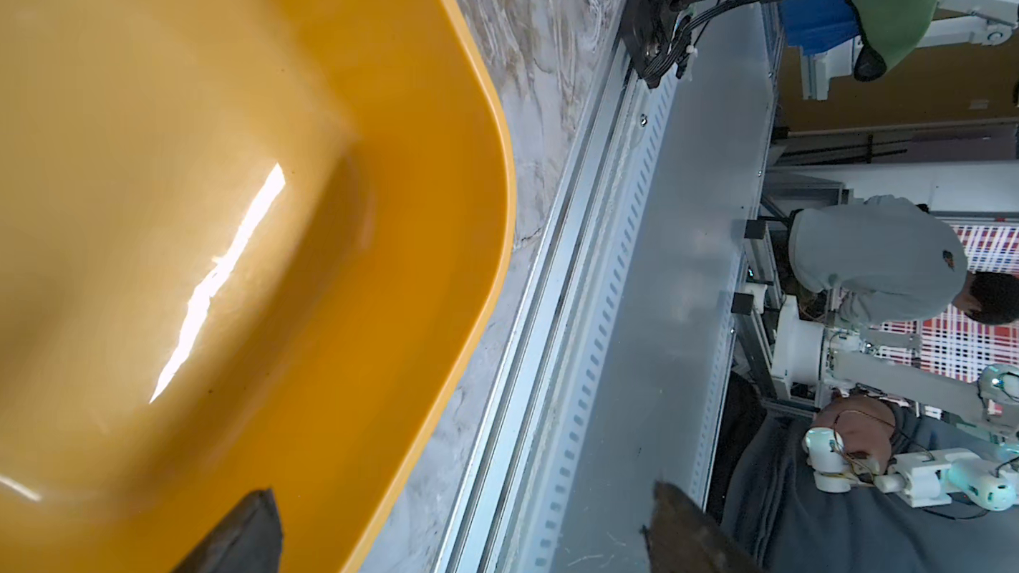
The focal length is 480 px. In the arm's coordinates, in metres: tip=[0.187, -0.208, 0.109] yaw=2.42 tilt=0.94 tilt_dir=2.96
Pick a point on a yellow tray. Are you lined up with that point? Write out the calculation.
Yellow tray: at (150, 186)
Going straight down, the gripper lands at: (252, 401)
Offset right in the image ≈ -0.026 m
Offset up in the image ≈ 0.063 m
Image right, in the arm's axes = (cos(yaw), sin(yaw)) = (cos(2.42), sin(2.42)) = (-0.751, 0.661)
Image up, in the arm's axes = (-sin(yaw), cos(yaw)) = (-0.661, -0.751)
Move = offset right × image right + offset up × image up = -0.026 × (-0.751, 0.661) + 0.063 × (-0.661, -0.751) = (-0.022, -0.064) m
Target = tip + move = (0.187, -0.208) + (-0.022, -0.064) = (0.165, -0.272) m
Distance to move = √((-0.022)² + (-0.064)²) = 0.068 m
Lined up (within 0.02 m)? 0.068 ≥ 0.02, so no
